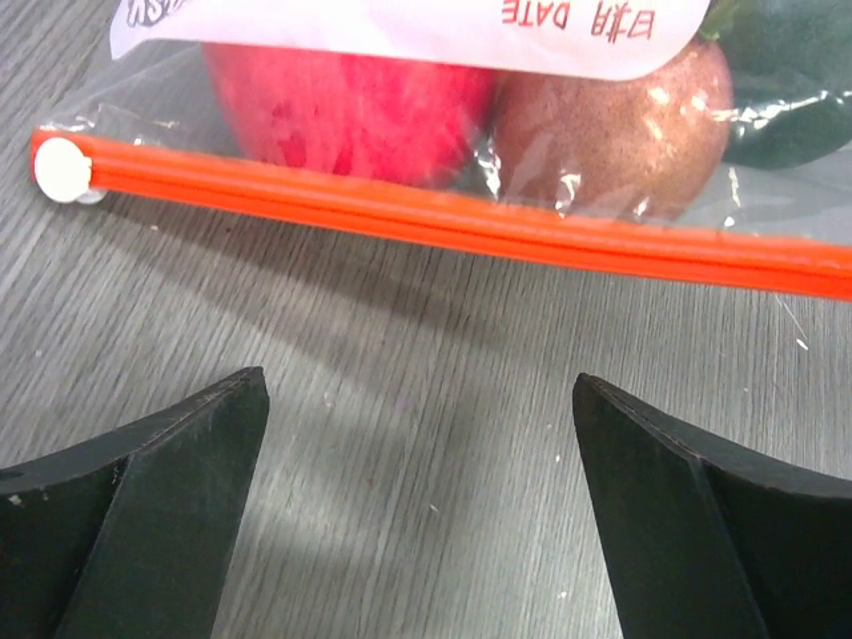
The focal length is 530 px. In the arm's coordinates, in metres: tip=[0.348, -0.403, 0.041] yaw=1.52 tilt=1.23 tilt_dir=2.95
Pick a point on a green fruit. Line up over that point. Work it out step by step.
Green fruit: at (788, 47)
Where the gripper would land: (394, 393)
Error right in the picture ≈ 0.045 m
Error up in the picture ≈ 0.054 m
Picture right, in the arm's axes = (cos(yaw), sin(yaw)) = (cos(1.52), sin(1.52)) = (0.051, 0.999)
Picture up, in the arm's axes = (-sin(yaw), cos(yaw)) = (-0.999, 0.051)
Move = error right × picture right + error up × picture up = 0.045 × (0.051, 0.999) + 0.054 × (-0.999, 0.051) = (-0.052, 0.048) m
Goal = tip + move = (0.348, -0.403) + (-0.052, 0.048) = (0.296, -0.355) m
Distance to move = √((-0.052)² + 0.048²) = 0.071 m
Lined up before moving (within 0.02 m)? 0.071 ≥ 0.02, so no
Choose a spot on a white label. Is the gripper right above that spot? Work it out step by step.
White label: at (593, 39)
Where the gripper would land: (394, 393)
Error right in the picture ≈ 0.005 m
Error up in the picture ≈ 0.052 m
Picture right, in the arm's axes = (cos(yaw), sin(yaw)) = (cos(1.52), sin(1.52)) = (0.051, 0.999)
Picture up, in the arm's axes = (-sin(yaw), cos(yaw)) = (-0.999, 0.051)
Move = error right × picture right + error up × picture up = 0.005 × (0.051, 0.999) + 0.052 × (-0.999, 0.051) = (-0.052, 0.008) m
Goal = tip + move = (0.348, -0.403) + (-0.052, 0.008) = (0.296, -0.395) m
Distance to move = √((-0.052)² + 0.008²) = 0.053 m
Lined up (within 0.02 m)? 0.053 ≥ 0.02, so no
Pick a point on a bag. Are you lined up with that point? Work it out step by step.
Bag: at (648, 139)
Where the gripper would land: (394, 393)
Error right in the picture ≈ 0.024 m
Error up in the picture ≈ 0.039 m
Picture right, in the arm's axes = (cos(yaw), sin(yaw)) = (cos(1.52), sin(1.52)) = (0.051, 0.999)
Picture up, in the arm's axes = (-sin(yaw), cos(yaw)) = (-0.999, 0.051)
Move = error right × picture right + error up × picture up = 0.024 × (0.051, 0.999) + 0.039 × (-0.999, 0.051) = (-0.038, 0.026) m
Goal = tip + move = (0.348, -0.403) + (-0.038, 0.026) = (0.310, -0.377) m
Distance to move = √((-0.038)² + 0.026²) = 0.046 m
Lined up (within 0.02 m)? 0.046 ≥ 0.02, so no
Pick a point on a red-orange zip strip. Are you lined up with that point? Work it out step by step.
Red-orange zip strip: at (447, 220)
Where the gripper would land: (394, 393)
Error right in the picture ≈ -0.010 m, after correcting for the viewing angle (in raw pixels, the point is right of the landing spot)
Error up in the picture ≈ 0.026 m
Picture right, in the arm's axes = (cos(yaw), sin(yaw)) = (cos(1.52), sin(1.52)) = (0.051, 0.999)
Picture up, in the arm's axes = (-sin(yaw), cos(yaw)) = (-0.999, 0.051)
Move = error right × picture right + error up × picture up = -0.010 × (0.051, 0.999) + 0.026 × (-0.999, 0.051) = (-0.026, -0.009) m
Goal = tip + move = (0.348, -0.403) + (-0.026, -0.009) = (0.322, -0.412) m
Distance to move = √((-0.026)² + (-0.009)²) = 0.028 m
Lined up (within 0.02 m)? 0.028 ≥ 0.02, so no
